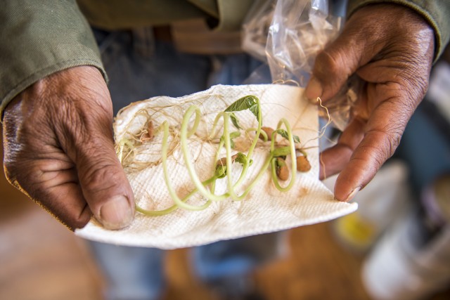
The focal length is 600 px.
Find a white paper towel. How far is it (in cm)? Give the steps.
Position in the image: (202, 154)
Endpoints: (75, 232), (318, 156)
Size in pixels = √((318 − 75)² + (232 − 156)²) = 255 px
Real size ≈ 14.5 cm
Depth = focal length × real size / size in pixels = 600 × 14.5 / 255 = 34.1 cm
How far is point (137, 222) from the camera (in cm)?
32.9
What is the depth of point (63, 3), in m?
0.348
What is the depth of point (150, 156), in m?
0.344
